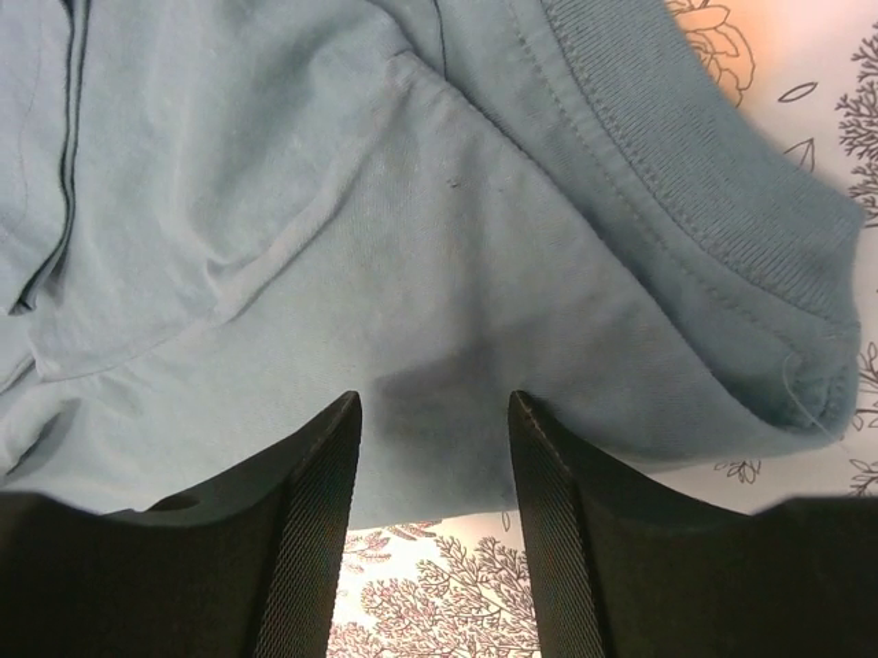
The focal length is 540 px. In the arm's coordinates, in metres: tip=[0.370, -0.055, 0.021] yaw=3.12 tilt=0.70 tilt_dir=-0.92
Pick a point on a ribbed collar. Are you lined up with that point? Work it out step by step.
Ribbed collar: pixel (657, 136)
Spot straight below the gripper: (447, 393)
Error right in the picture ≈ 0.049 m
Error up in the picture ≈ 0.069 m
Picture right, in the arm's axes = (cos(yaw), sin(yaw)) = (cos(3.12), sin(3.12)) = (-1.000, 0.022)
Picture up, in the arm's axes = (-sin(yaw), cos(yaw)) = (-0.022, -1.000)
Move = error right × picture right + error up × picture up = 0.049 × (-1.000, 0.022) + 0.069 × (-0.022, -1.000) = (-0.051, -0.068) m
Goal = tip + move = (0.370, -0.055) + (-0.051, -0.068) = (0.319, -0.123) m
Length of the move = √((-0.051)² + (-0.068)²) = 0.085 m
Lined up (within 0.02 m)? 0.085 ≥ 0.02, so no
